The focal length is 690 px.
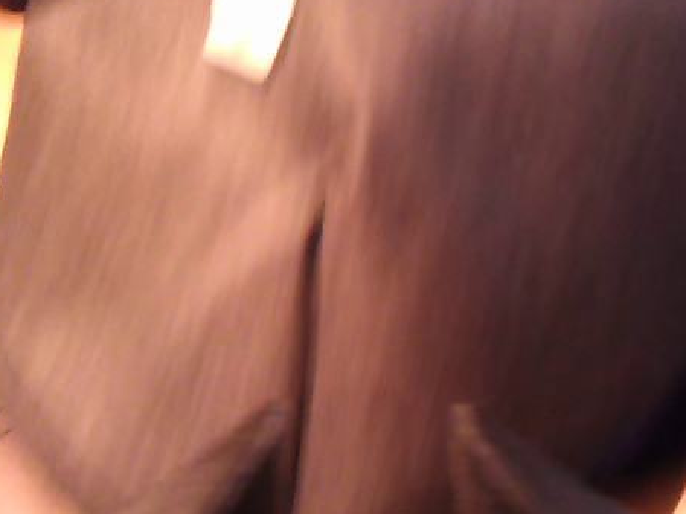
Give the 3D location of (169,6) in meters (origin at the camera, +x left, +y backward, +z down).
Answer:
(0.064, -0.263, -0.093)

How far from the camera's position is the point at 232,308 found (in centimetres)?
22.7

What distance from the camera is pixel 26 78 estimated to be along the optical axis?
27.9cm

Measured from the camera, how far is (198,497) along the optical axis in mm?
91

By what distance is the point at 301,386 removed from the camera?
219 mm

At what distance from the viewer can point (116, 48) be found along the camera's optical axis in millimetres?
269

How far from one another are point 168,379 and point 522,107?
0.15 m

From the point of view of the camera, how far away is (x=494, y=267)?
22.1 centimetres

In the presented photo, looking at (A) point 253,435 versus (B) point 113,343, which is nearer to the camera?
(A) point 253,435

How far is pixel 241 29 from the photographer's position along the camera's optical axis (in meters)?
0.24

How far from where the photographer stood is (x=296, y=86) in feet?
0.76

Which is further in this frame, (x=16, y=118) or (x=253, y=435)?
(x=16, y=118)

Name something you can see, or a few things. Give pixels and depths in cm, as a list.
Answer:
- backpack [471, 182]: 22.2 cm

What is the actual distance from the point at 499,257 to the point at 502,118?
0.05 m

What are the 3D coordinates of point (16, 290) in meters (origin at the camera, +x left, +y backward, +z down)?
(0.130, -0.278, 0.013)

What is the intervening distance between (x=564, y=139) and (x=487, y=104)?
0.096 feet

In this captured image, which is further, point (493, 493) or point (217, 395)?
point (217, 395)

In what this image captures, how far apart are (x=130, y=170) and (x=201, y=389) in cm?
8.6
